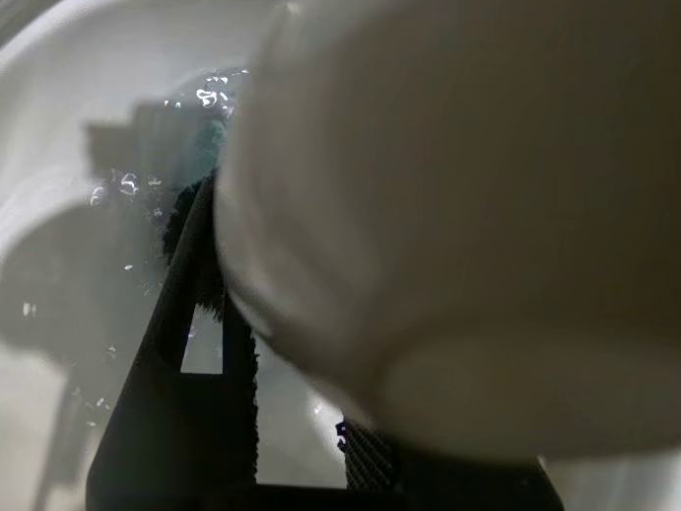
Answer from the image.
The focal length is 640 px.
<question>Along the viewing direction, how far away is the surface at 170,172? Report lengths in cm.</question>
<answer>Approximately 33.3 cm.</answer>
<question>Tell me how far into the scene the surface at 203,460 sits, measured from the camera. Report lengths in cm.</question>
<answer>About 7.5 cm.</answer>
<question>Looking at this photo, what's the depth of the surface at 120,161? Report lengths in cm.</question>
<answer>Roughly 30.6 cm from the viewpoint.</answer>
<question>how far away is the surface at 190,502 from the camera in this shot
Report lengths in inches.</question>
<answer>Estimated at 2.8 in.</answer>
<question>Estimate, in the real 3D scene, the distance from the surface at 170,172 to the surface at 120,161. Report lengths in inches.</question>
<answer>~1.3 in</answer>
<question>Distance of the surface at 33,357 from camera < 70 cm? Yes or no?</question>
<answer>yes</answer>
